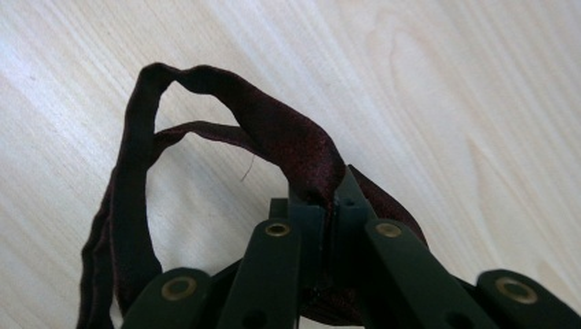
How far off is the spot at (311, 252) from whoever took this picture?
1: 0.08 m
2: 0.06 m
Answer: 1
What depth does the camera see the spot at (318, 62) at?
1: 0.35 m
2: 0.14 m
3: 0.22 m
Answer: 2
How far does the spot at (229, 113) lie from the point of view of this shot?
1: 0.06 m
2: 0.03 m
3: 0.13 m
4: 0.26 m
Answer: 3
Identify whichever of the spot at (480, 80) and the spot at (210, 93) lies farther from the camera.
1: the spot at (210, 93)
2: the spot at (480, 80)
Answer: 2
